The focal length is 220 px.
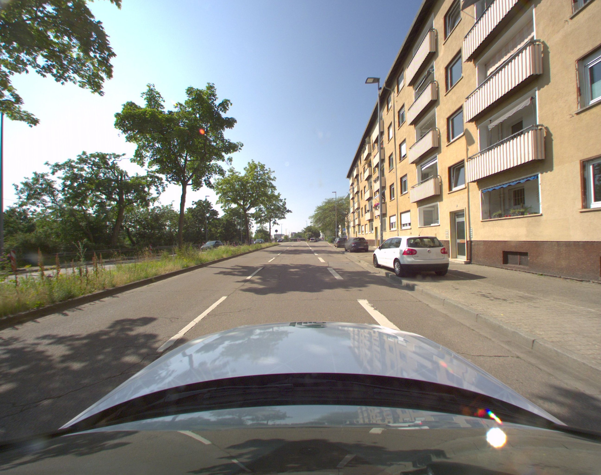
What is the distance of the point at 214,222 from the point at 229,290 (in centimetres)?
5020

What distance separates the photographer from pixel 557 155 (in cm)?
694

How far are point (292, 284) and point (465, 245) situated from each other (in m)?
9.02

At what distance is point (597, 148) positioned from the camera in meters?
5.94

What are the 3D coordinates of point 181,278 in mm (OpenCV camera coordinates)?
(-4521, 1525, 8277)

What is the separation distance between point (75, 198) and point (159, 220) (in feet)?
44.4

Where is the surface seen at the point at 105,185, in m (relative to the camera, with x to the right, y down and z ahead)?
(-17.82, -4.48, 20.07)

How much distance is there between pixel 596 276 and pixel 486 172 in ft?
15.8

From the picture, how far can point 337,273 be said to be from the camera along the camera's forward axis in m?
9.53

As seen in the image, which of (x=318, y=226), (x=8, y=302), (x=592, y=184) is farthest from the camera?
(x=318, y=226)

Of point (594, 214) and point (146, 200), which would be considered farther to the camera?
point (146, 200)

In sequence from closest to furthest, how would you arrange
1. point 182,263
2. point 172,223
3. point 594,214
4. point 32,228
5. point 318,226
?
1. point 594,214
2. point 182,263
3. point 32,228
4. point 172,223
5. point 318,226

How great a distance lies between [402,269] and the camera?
8.00 m

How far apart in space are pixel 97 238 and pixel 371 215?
3084 cm

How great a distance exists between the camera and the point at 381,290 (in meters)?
6.47

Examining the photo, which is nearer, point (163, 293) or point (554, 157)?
point (163, 293)

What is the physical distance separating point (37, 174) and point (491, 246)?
30.6 meters

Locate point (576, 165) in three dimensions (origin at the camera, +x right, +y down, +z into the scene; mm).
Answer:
(7774, -2004, 6427)

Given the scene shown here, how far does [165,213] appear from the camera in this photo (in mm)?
32693

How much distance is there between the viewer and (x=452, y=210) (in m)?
12.0

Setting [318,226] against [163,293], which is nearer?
[163,293]

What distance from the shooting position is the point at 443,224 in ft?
42.2

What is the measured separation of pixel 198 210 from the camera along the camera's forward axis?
45.3 metres
